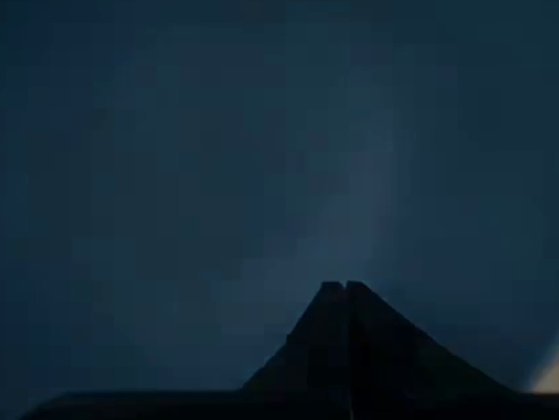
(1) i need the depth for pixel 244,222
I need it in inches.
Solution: 5.4in.
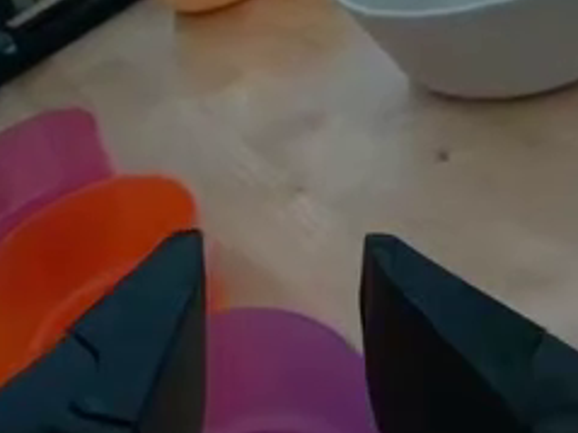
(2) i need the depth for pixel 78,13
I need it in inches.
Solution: 27.5in.
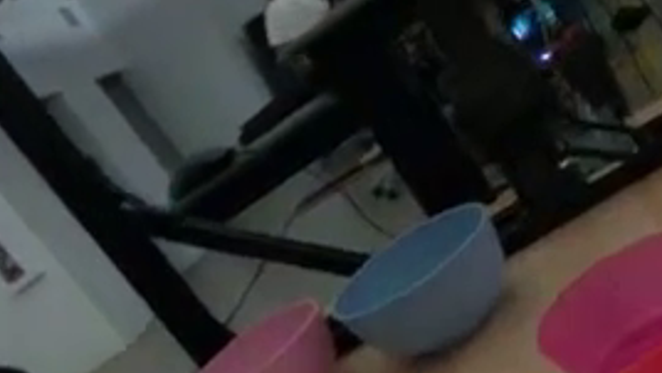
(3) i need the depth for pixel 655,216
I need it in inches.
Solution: 23.8in.
